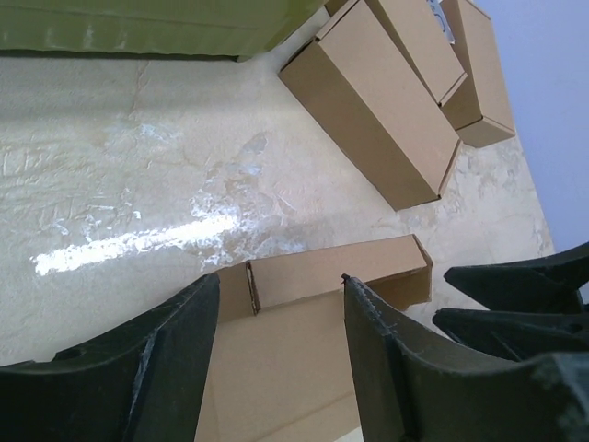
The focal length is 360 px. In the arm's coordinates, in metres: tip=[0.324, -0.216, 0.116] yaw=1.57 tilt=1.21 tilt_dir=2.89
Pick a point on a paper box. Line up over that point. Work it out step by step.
Paper box: pixel (281, 386)
Spot straight below the gripper: (252, 288)
Offset right in the picture: about 0.069 m
Offset up in the picture: about -0.057 m
Picture right, in the arm's axes = (cos(yaw), sin(yaw)) = (cos(1.57), sin(1.57)) = (0.001, 1.000)
Picture up, in the arm's axes = (-sin(yaw), cos(yaw)) = (-1.000, 0.001)
Move = offset right * picture right + offset up * picture up = 0.069 * (0.001, 1.000) + (-0.057) * (-1.000, 0.001) = (0.057, 0.069) m
New position = tip + move = (0.324, -0.216) + (0.057, 0.069) = (0.381, -0.147) m
Length of the move = sqrt(0.057^2 + 0.069^2) = 0.089 m
Already lined up (within 0.02 m)? 0.089 >= 0.02, so no
